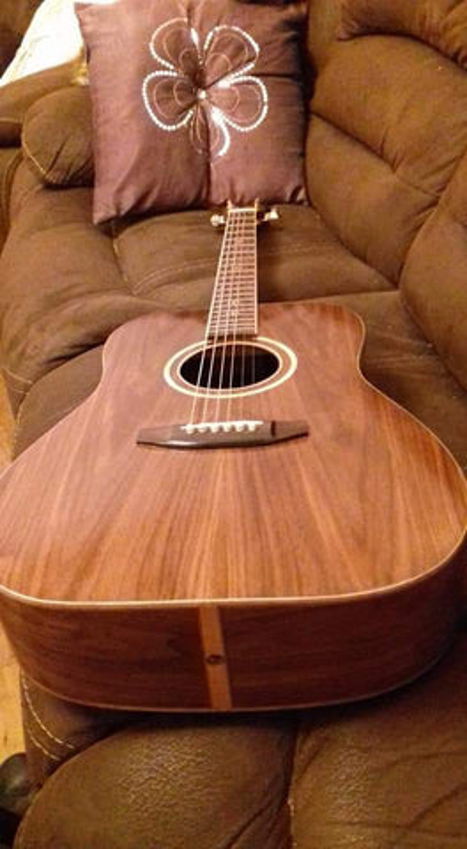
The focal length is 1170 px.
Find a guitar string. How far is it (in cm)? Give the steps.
Pixel: (207, 344)
Endpoints: (193, 423), (227, 211)
Apparent size = √((227 − 193)² + (423 − 211)²) = 215 px
Physical size ≈ 23.6 cm
Depth = focal length × physical size ÷ apparent size = 1170 × 23.6 ÷ 215 = 128.4 cm
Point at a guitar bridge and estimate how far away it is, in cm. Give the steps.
Pixel: (222, 434)
Endpoints: (137, 437), (306, 430)
Apparent size = √((306 − 137)² + (437 − 430)²) = 169 px
Physical size ≈ 17.6 cm
Depth = focal length × physical size ÷ apparent size = 1170 × 17.6 ÷ 169 = 121.8 cm
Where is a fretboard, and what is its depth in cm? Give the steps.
Pixel: (236, 278)
Endpoints: (230, 335), (243, 207)
Apparent size = √((243 − 230)² + (335 − 207)²) = 129 px
Physical size ≈ 16.8 cm
Depth = focal length × physical size ÷ apparent size = 1170 × 16.8 ÷ 129 = 152.4 cm
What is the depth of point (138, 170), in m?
1.847
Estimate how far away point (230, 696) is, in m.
1.114
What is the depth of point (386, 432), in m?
1.215
